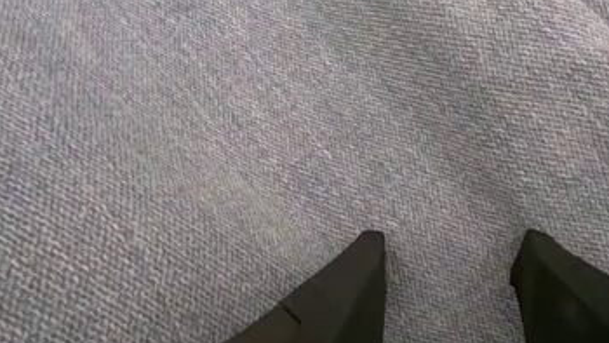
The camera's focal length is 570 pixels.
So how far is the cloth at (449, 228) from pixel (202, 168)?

5.1 cm

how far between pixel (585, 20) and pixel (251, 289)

9.0 cm

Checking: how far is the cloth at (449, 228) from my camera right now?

11.1 cm

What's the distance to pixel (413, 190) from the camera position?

11.5 cm

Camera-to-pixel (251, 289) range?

10.9 cm

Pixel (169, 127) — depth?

11.9 cm

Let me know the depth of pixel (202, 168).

11.7 cm

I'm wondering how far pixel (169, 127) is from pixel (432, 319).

6.5 cm

